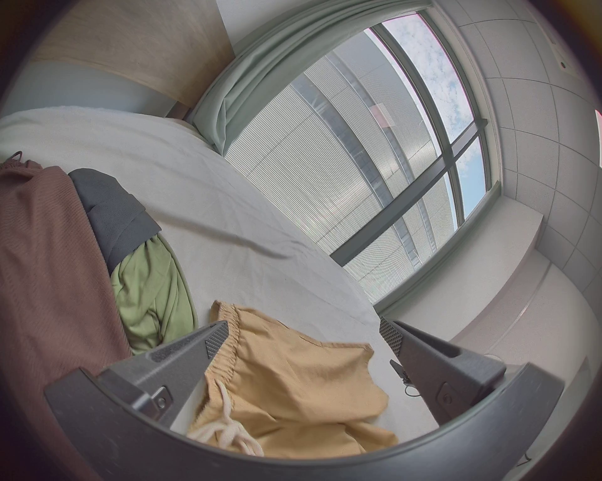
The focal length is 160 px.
Where along the depth axis is pixel (x=418, y=285), counting from the camera? Give it in cm. Leave out the unit.
Answer:
168.3
Where along the depth axis is pixel (x=205, y=334), counting from the camera? Give it in cm. Leave out the unit.
Answer:
6.7
Where along the depth axis is pixel (x=230, y=193), counting from the camera? Give it in cm. Leave out the unit.
Answer:
55.4
